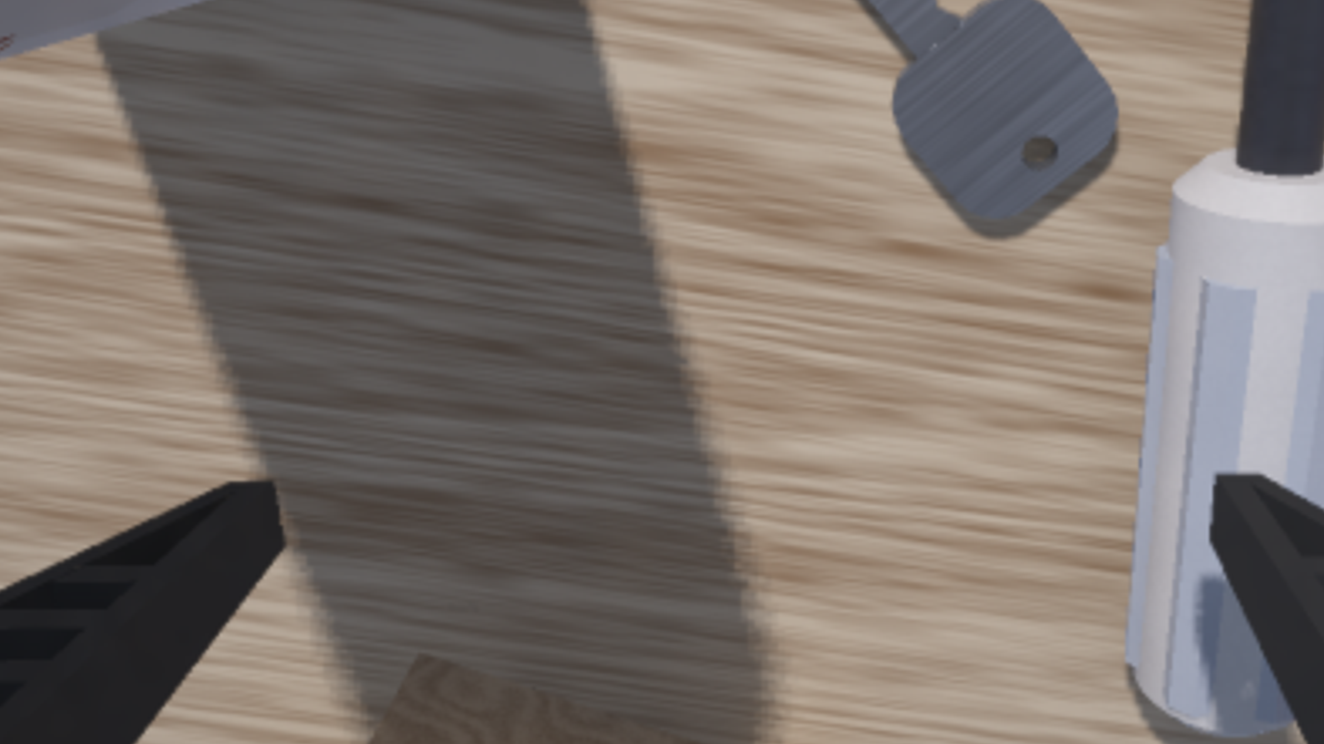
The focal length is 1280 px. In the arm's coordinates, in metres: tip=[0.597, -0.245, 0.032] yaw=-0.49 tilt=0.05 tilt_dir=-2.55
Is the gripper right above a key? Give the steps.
Key: at (978, 75)
Where the gripper would land: (783, 312)
Offset right in the image ≈ 0.023 m
Offset up in the image ≈ 0.029 m
Image right, in the arm's axes = (cos(yaw), sin(yaw)) = (cos(-0.49), sin(-0.49)) = (0.882, -0.471)
Image up, in the arm's axes = (-sin(yaw), cos(yaw)) = (0.471, 0.882)
Move = offset right × image right + offset up × image up = 0.023 × (0.882, -0.471) + 0.029 × (0.471, 0.882) = (0.034, 0.015) m
Target = tip + move = (0.597, -0.245) + (0.034, 0.015) = (0.631, -0.230) m
Distance to move = √(0.034² + 0.015²) = 0.037 m
Lined up (within 0.02 m)? 0.037 ≥ 0.02, so no
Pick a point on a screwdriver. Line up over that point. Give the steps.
Screwdriver: at (1258, 311)
Where the gripper would land: (783, 312)
Offset right in the image ≈ 0.050 m
Offset up in the image ≈ 0.008 m
Image right, in the arm's axes = (cos(yaw), sin(yaw)) = (cos(-0.49), sin(-0.49)) = (0.882, -0.471)
Image up, in the arm's axes = (-sin(yaw), cos(yaw)) = (0.471, 0.882)
Move = offset right × image right + offset up × image up = 0.050 × (0.882, -0.471) + 0.008 × (0.471, 0.882) = (0.048, -0.016) m
Target = tip + move = (0.597, -0.245) + (0.048, -0.016) = (0.645, -0.261) m
Distance to move = √(0.048² + (-0.016)²) = 0.051 m
Lined up already (within 0.02 m)? 0.051 ≥ 0.02, so no
